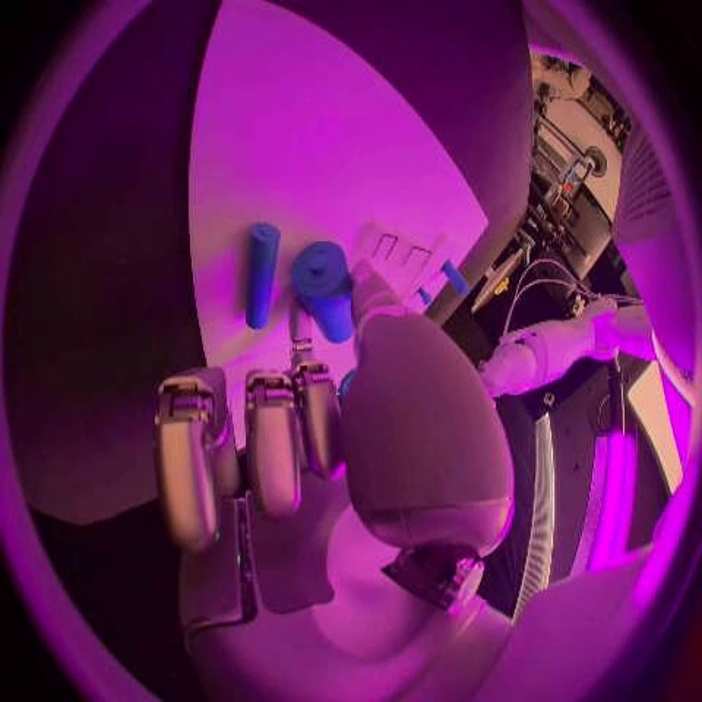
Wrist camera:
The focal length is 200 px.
What's the camera's distance to the blue cylinder near x=261, y=272? Report lengths in meters. Just the number.
0.085
Of point x=242, y=299 and point x=345, y=130, which one is farther from the camera?
point x=242, y=299
Does point x=287, y=345 fall at a range of less than 0.07 meters from the camera? True or false?
False.
Compared to point x=209, y=306, how much farther from the lens is point x=391, y=265? Report lengths in meters. Just the number.
0.060
Which object has the greater depth, point x=193, y=347 or point x=285, y=195?
point x=193, y=347
How far is it from point x=193, y=347 over to the blue cylinder near x=261, y=272? Report lengths in meters. Just the number.
0.069
